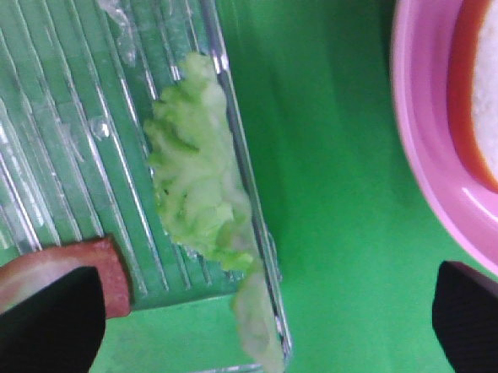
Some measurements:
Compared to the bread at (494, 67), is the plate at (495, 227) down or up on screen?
Down.
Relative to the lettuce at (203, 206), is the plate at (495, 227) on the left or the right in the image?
Right.
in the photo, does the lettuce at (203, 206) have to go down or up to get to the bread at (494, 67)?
Up.
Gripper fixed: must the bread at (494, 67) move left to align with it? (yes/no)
Yes.
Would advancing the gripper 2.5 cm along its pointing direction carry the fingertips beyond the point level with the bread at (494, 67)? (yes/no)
No.
